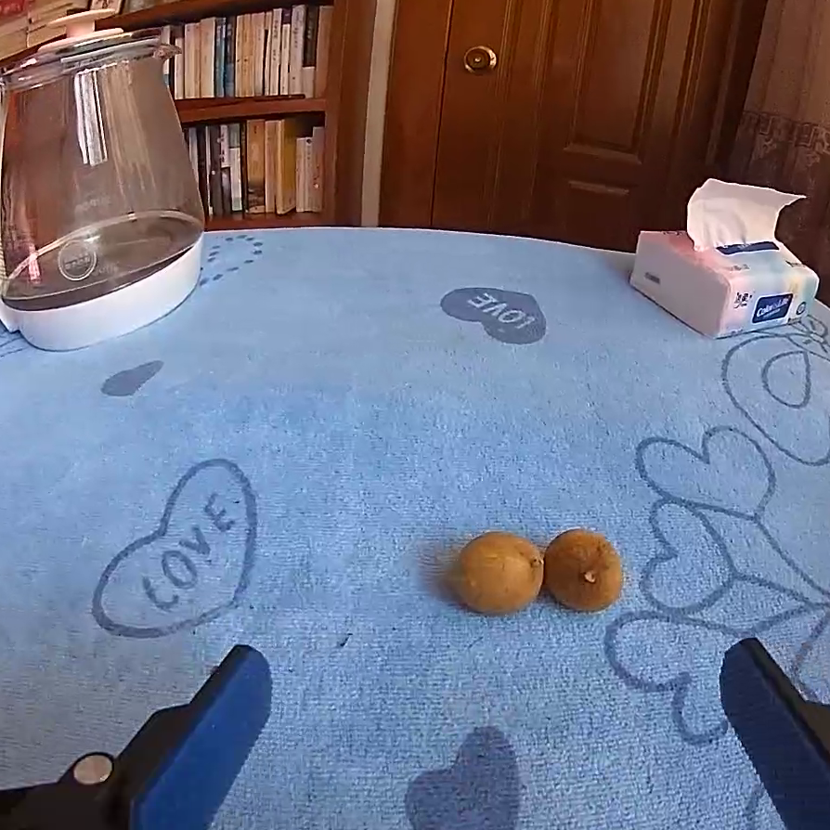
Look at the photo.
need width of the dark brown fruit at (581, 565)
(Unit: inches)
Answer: 1.0 in.
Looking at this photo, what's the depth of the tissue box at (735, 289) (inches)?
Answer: 13.2 in.
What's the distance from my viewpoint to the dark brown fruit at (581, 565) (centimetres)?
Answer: 17.7 cm.
